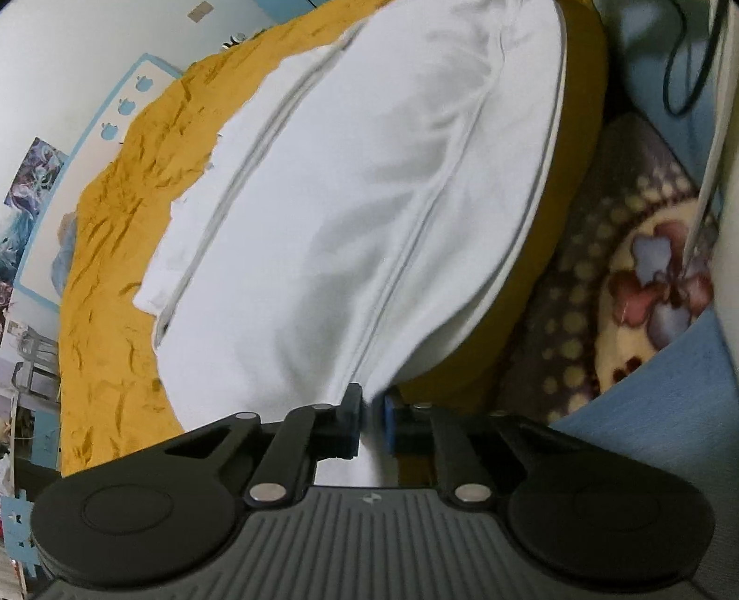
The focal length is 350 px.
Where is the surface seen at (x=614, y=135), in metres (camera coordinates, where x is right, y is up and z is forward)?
(0.239, 0.163, 0.250)

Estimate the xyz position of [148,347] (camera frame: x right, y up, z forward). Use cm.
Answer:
(-27.7, -5.8, 37.0)

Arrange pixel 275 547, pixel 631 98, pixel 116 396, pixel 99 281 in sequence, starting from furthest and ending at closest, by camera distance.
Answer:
pixel 99 281 → pixel 116 396 → pixel 631 98 → pixel 275 547

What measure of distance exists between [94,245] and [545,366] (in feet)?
5.12

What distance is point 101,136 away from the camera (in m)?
1.35

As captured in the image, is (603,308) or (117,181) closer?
(603,308)

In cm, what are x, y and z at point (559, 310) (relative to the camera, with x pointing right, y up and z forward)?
(14.0, -0.7, 23.0)

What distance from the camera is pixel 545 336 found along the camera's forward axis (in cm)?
22.9

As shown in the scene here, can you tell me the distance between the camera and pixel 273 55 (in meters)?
0.63

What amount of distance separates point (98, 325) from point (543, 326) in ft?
3.07

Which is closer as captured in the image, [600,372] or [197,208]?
[600,372]

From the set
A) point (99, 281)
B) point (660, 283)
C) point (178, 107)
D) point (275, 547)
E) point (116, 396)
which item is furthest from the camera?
point (178, 107)

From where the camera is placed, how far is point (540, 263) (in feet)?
0.75

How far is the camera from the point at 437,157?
171 mm

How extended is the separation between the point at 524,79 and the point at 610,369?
196 mm

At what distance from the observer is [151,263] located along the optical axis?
1.596 feet

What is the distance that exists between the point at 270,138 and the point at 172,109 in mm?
1274

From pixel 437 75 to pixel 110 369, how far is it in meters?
0.62

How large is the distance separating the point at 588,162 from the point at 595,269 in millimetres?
103

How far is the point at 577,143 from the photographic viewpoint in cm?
22.0

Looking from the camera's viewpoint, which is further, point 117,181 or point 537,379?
point 117,181

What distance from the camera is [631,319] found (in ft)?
0.64

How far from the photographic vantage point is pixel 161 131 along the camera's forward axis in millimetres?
1149
